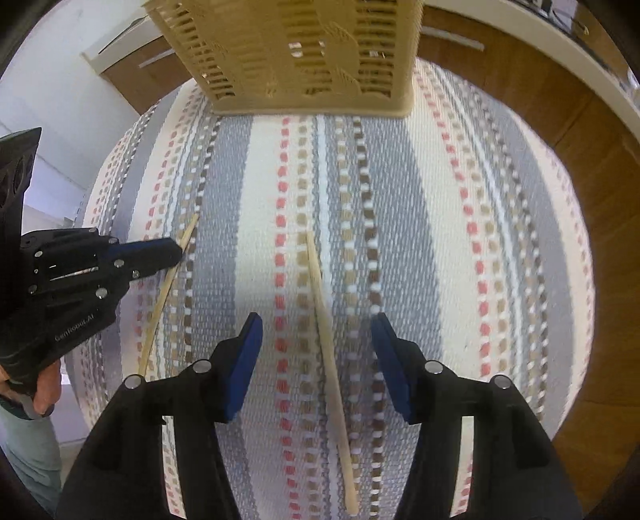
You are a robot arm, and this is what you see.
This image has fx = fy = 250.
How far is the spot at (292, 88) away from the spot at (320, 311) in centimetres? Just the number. 16.1
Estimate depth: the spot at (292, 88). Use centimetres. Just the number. 15.3
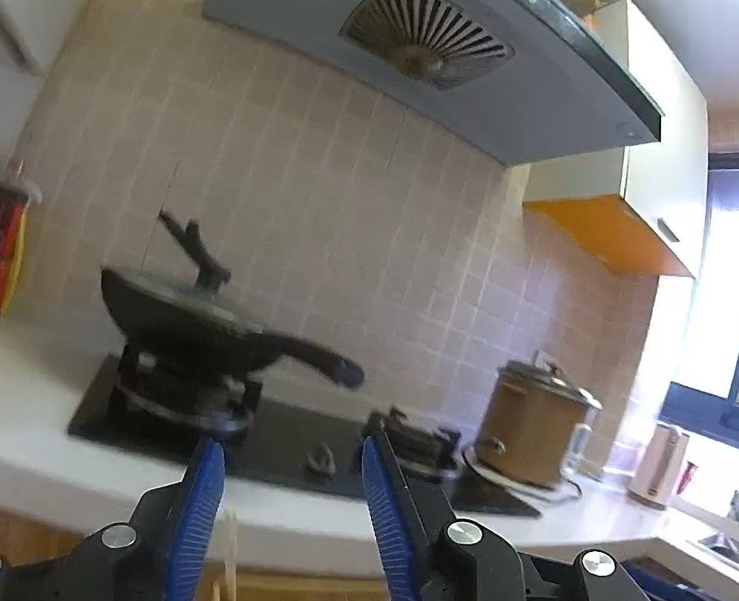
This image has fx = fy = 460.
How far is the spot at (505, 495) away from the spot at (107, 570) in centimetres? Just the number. 79.1
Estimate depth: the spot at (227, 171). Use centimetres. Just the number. 90.1
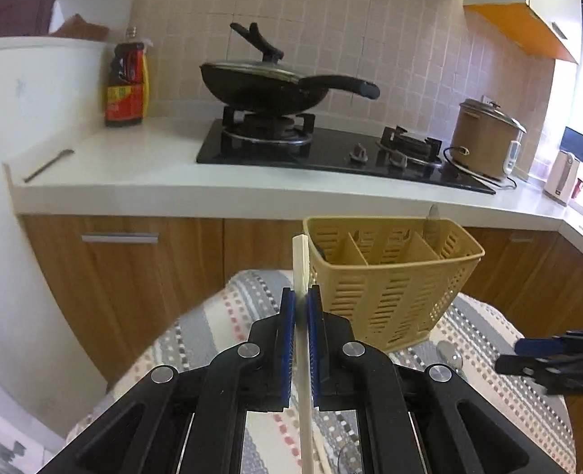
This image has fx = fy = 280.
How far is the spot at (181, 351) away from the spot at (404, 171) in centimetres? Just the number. 52.4
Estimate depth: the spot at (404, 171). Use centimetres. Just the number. 54.3
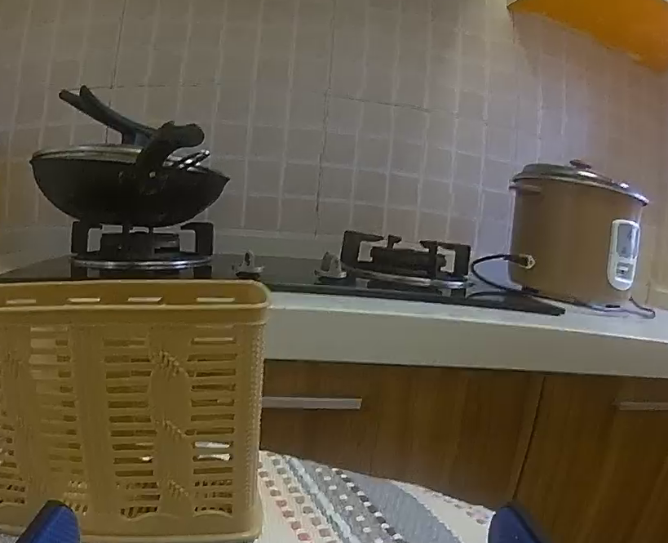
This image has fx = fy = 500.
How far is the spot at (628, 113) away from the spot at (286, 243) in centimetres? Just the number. 101.0
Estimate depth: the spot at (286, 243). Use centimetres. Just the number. 104.5
